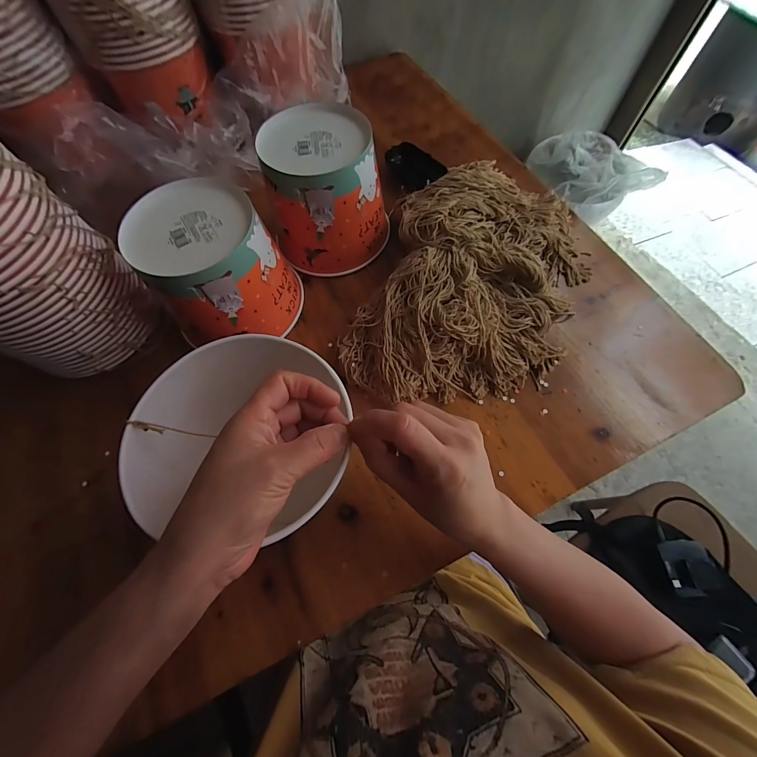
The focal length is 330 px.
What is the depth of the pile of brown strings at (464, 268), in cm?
39.9
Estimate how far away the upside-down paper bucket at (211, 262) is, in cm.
37.9
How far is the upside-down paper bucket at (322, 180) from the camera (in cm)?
42.1
